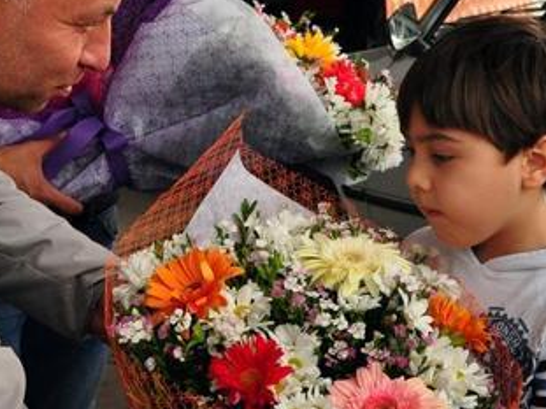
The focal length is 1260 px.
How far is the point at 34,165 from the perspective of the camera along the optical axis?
261 cm

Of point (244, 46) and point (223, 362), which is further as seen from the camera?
point (244, 46)

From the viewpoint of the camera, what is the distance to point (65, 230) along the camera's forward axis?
7.68ft

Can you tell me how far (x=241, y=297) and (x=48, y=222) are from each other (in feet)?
2.21

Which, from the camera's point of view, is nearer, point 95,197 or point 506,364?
point 506,364

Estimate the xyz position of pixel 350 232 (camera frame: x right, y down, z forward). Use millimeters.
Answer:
(122, 44, 2024)

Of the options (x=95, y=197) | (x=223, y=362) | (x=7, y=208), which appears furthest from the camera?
(x=95, y=197)

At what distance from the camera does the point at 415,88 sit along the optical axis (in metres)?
2.42

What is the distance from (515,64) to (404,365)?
0.83m

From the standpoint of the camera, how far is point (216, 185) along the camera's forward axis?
2.04 meters

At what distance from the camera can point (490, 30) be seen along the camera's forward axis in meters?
2.41

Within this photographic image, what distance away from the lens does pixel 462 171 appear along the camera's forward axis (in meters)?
2.35

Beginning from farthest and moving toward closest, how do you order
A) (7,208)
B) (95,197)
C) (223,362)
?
(95,197) → (7,208) → (223,362)

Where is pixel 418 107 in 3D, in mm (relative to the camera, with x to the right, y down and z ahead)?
(273, -182, 2395)

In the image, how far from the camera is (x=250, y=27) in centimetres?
240

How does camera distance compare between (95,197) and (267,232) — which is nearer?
(267,232)

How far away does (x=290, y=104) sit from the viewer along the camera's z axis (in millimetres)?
2422

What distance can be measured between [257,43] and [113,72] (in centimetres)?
30

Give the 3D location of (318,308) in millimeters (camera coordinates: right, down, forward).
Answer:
(63, 145, 1779)

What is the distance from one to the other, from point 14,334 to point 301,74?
3.24ft

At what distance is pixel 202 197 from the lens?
2.07m

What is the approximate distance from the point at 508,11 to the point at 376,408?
3.41m

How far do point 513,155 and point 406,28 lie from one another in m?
2.65
